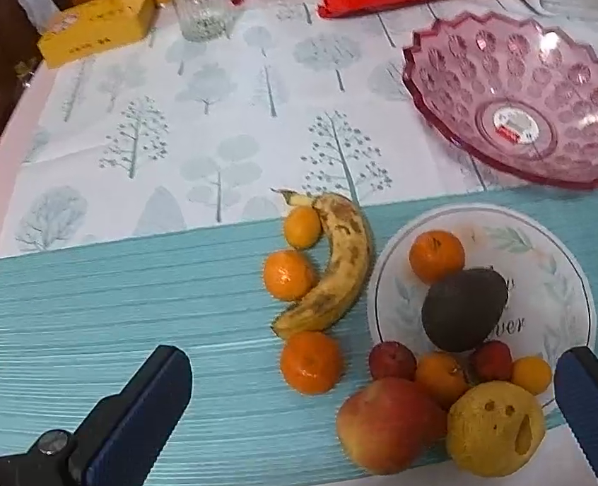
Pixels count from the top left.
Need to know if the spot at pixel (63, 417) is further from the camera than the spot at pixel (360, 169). No.
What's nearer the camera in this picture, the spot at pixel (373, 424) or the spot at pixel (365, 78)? The spot at pixel (373, 424).
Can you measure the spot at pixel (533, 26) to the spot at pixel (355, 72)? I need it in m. 0.235 meters.
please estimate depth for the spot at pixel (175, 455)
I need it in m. 0.300 meters.
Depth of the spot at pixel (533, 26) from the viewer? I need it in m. 0.431 meters.
